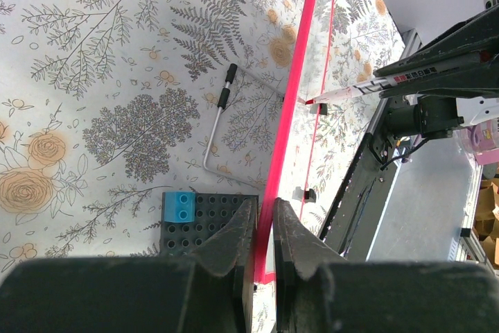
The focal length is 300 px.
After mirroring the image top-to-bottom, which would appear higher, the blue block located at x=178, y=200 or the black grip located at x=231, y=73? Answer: the blue block
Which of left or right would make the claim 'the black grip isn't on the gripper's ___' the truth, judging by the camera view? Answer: right
